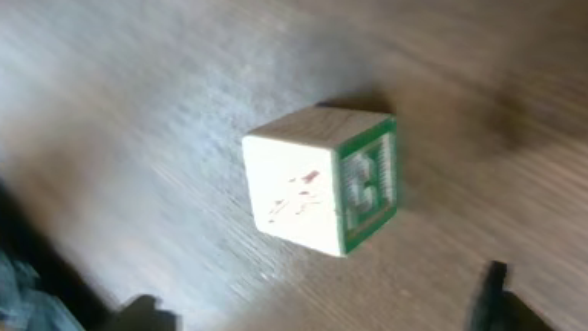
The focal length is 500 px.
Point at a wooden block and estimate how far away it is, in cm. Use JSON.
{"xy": [320, 157], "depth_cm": 12.0}
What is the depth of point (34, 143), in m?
0.323
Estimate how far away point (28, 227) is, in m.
0.391
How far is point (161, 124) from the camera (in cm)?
21.8
